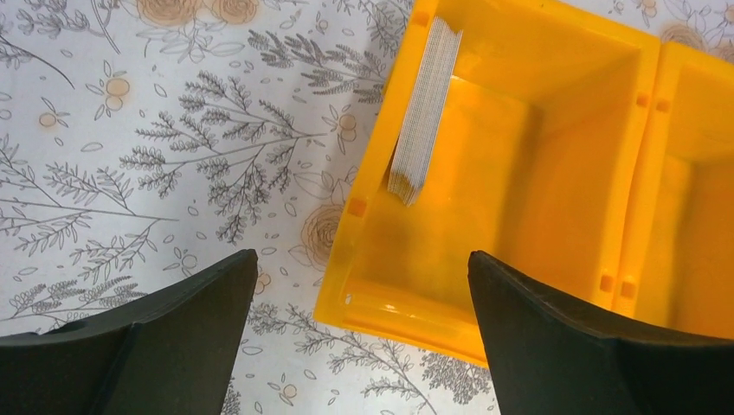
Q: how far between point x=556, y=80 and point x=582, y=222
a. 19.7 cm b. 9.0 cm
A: b
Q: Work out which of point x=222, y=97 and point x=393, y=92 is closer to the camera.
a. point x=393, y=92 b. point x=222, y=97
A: a
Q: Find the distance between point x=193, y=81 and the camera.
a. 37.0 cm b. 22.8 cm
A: b
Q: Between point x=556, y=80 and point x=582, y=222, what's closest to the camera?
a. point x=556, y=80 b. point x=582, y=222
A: b
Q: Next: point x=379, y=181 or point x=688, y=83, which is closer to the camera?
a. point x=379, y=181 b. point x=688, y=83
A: a
